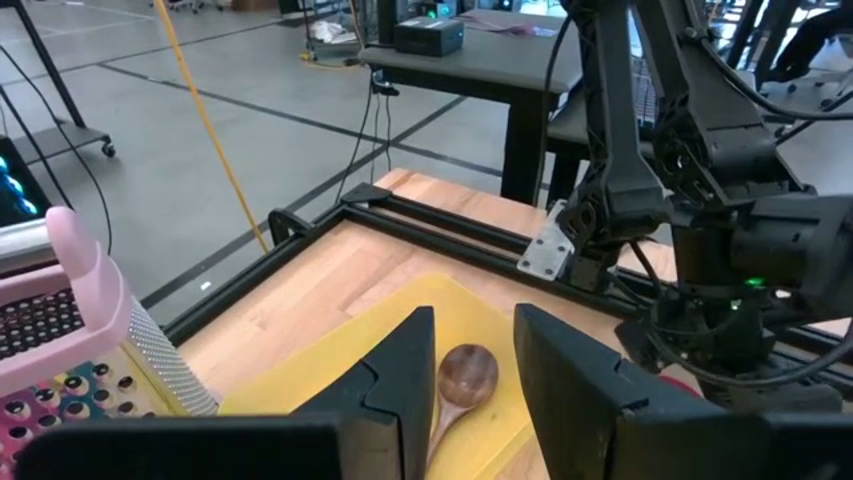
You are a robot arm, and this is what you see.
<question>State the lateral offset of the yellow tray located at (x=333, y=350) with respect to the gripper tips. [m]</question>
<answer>left 0.104 m</answer>
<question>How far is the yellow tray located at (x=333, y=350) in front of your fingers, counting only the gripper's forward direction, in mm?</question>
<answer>261 mm</answer>
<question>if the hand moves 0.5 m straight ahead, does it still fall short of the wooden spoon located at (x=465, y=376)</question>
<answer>no</answer>
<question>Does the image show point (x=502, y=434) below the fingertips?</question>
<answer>yes</answer>
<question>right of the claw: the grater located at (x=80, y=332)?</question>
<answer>no</answer>
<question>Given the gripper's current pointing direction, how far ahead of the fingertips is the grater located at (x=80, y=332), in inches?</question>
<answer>3.9 in</answer>
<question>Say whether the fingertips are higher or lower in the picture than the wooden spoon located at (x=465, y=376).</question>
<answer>higher</answer>
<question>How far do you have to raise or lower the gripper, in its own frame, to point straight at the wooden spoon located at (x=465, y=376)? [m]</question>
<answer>down 0.208 m</answer>
